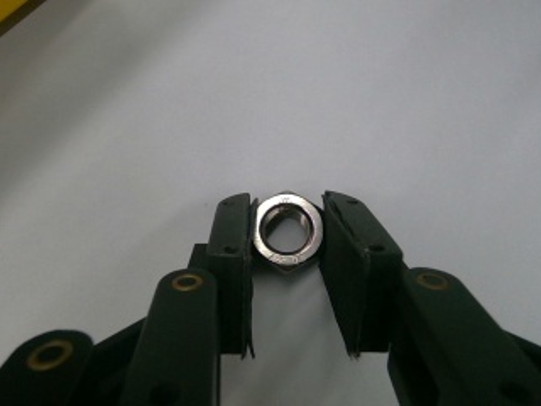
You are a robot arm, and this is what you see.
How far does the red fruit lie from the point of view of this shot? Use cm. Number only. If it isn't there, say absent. absent
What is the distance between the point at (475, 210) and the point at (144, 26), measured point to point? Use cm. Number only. 13.3
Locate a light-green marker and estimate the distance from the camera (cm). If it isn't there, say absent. absent
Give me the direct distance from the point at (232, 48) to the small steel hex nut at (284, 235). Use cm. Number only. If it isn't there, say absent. 7.6
